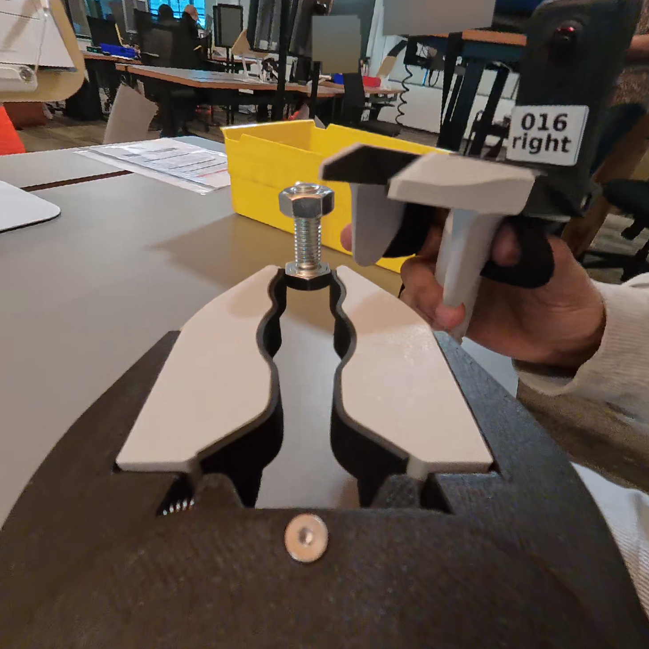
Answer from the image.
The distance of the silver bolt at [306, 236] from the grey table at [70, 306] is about 10 inches.
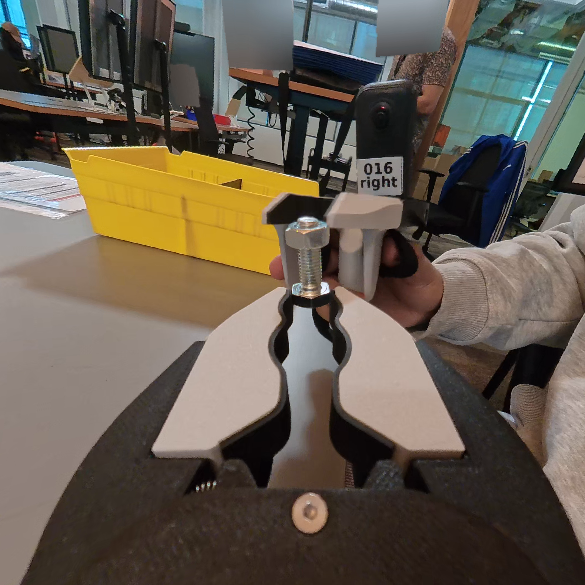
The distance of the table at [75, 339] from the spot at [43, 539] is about 9 inches.
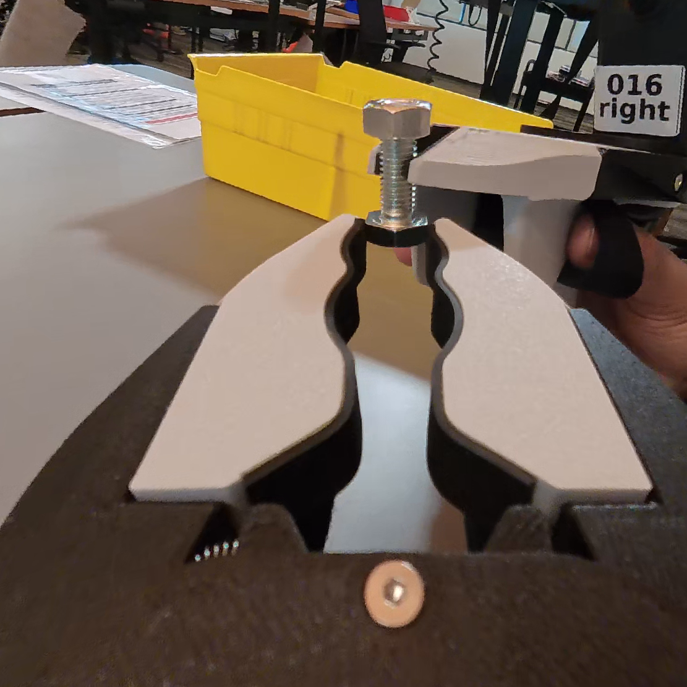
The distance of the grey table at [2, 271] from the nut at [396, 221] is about 11 inches.
